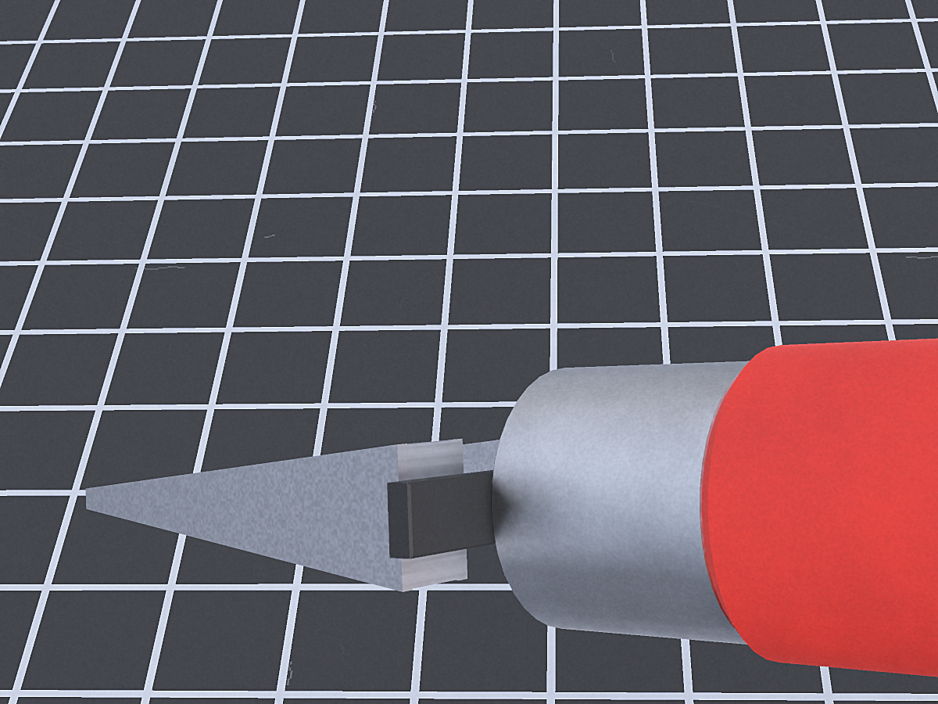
Input: At what distance from the camera does the spot at pixel (864, 666) appear?
Output: approximately 29.4cm
Input: At what distance from the camera does the spot at pixel (80, 230) appear?
Output: approximately 84.2cm
Input: At what distance from the camera does the spot at pixel (654, 442) appear?
Output: approximately 30.6cm
Input: At what distance from the camera does the spot at pixel (691, 465) appear?
Output: approximately 29.9cm
Input: At what distance from the camera does the spot at pixel (773, 461) appear?
Output: approximately 28.6cm
